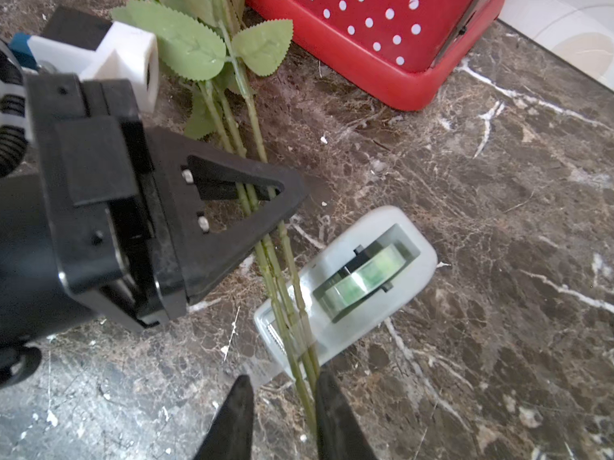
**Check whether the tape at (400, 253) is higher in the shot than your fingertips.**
yes

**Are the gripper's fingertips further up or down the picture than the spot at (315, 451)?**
up

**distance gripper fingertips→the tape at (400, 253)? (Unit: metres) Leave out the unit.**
0.106

